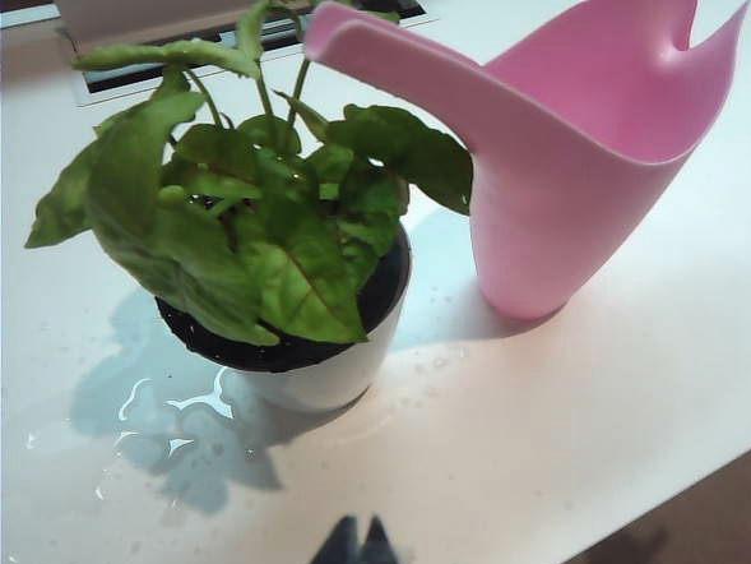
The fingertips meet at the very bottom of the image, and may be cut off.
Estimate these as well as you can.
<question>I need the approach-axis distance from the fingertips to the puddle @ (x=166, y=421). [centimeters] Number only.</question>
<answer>24.7</answer>
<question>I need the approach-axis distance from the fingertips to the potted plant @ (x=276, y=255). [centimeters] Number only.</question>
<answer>13.7</answer>
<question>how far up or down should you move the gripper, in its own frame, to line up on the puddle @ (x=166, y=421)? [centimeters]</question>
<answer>18.4 down</answer>
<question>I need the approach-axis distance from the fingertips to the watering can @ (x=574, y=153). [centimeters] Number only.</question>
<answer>19.9</answer>
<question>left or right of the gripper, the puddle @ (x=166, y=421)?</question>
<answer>left</answer>
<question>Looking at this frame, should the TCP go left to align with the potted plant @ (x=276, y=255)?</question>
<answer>yes</answer>
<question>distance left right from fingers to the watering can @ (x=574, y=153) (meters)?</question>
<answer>0.078 right</answer>
